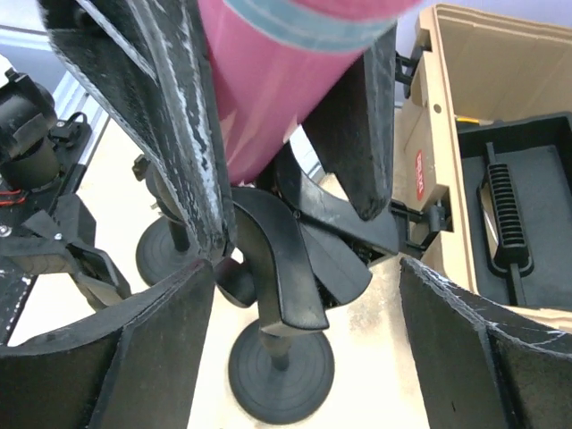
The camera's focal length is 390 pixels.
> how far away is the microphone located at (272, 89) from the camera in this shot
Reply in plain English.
The distance from the camera to the microphone located at (272, 89) comes out to 7.8 centimeters.
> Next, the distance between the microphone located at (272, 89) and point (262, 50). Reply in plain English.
The straight-line distance between the microphone located at (272, 89) and point (262, 50) is 1.1 centimeters.
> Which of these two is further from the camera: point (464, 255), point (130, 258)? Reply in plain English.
In terms of distance to the camera, between point (464, 255) and point (130, 258) the larger belongs to point (130, 258).
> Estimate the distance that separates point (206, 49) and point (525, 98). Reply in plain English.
The direct distance between point (206, 49) and point (525, 98) works out to 67.1 centimeters.
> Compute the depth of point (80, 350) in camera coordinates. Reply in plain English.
Point (80, 350) is at a depth of 6.7 centimeters.
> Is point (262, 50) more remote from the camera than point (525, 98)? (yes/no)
no
